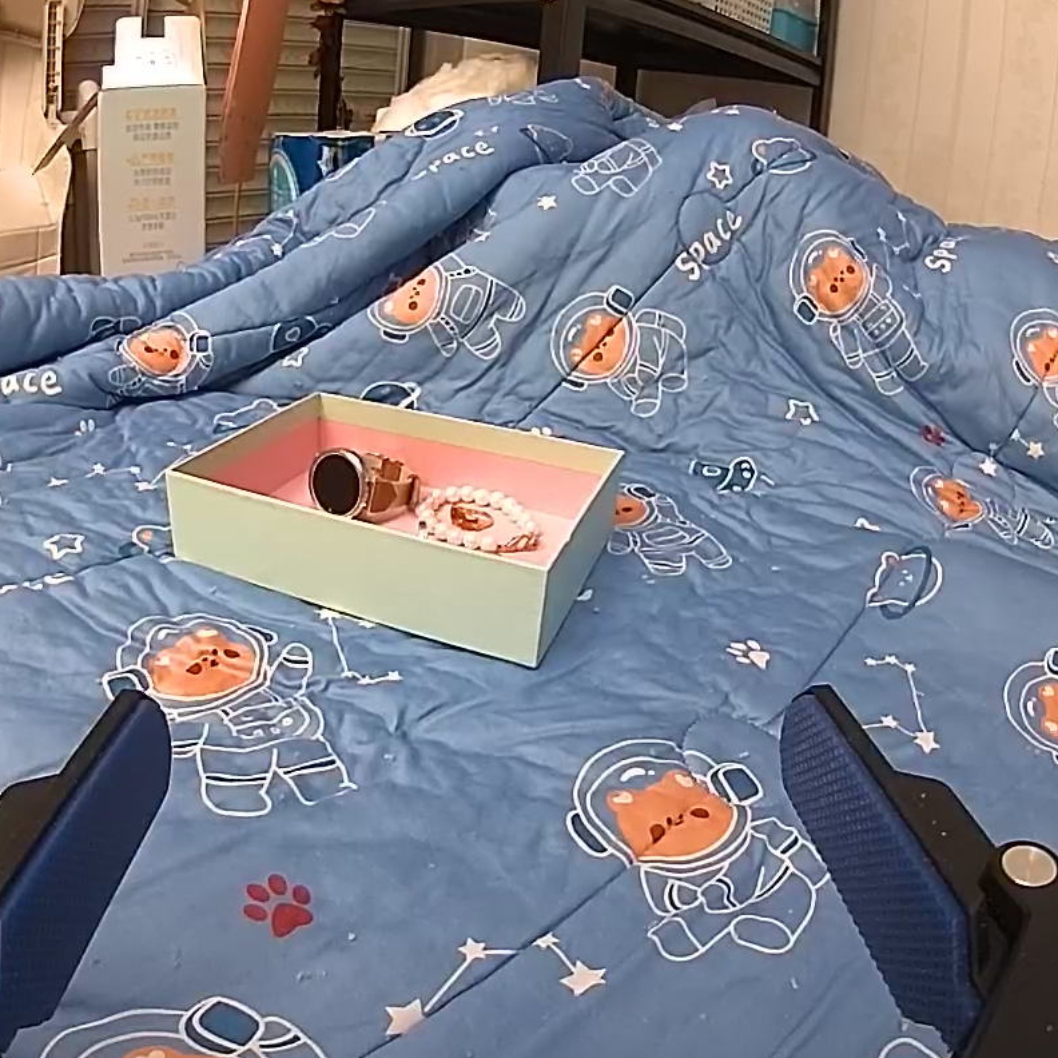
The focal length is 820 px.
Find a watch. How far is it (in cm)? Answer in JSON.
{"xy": [350, 485], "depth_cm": 44.8}
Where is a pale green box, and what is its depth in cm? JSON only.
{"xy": [498, 605], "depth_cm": 33.9}
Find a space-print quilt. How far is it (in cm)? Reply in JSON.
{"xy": [476, 1003], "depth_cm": 19.3}
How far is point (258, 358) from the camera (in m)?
0.61
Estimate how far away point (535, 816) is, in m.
0.27
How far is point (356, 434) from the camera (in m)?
0.51
